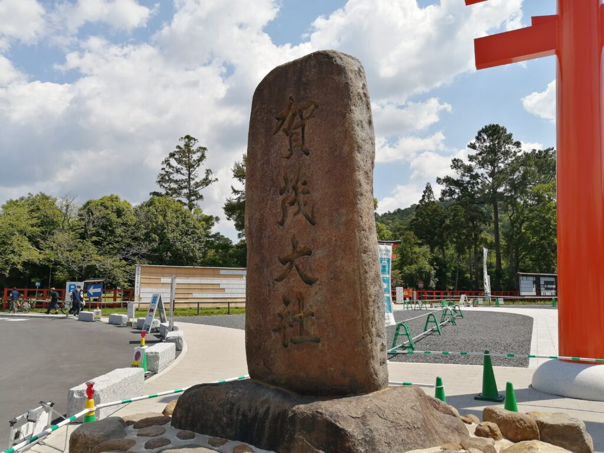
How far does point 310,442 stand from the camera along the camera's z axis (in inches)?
129

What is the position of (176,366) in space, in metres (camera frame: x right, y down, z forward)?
(-2.64, 2.95, 9.19)

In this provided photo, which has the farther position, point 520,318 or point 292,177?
point 520,318

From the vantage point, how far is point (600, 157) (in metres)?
6.55

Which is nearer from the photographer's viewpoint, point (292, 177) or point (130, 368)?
point (292, 177)

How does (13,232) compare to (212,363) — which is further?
(13,232)

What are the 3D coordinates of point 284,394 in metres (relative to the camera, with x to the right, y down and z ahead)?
(-0.16, 1.49, 3.88)

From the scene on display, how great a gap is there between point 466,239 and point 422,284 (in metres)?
9.32

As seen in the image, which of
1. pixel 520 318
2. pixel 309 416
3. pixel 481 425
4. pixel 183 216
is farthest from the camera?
pixel 183 216

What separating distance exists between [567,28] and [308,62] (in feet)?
16.5

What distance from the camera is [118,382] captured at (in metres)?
5.95

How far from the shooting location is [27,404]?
252 inches

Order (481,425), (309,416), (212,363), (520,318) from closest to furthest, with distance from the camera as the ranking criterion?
1. (309,416)
2. (481,425)
3. (212,363)
4. (520,318)

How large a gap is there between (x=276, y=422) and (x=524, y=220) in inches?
1803

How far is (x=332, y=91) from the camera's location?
13.9ft

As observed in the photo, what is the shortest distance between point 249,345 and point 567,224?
17.2 ft

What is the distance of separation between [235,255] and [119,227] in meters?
8.68

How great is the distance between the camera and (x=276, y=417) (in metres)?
3.59

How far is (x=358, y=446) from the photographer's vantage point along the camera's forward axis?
320cm

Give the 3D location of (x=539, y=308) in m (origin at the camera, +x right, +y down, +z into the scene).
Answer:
(15.06, 5.18, 27.72)

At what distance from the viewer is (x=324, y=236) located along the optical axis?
4062 mm

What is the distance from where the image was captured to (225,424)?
386 centimetres

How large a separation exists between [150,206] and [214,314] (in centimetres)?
1640
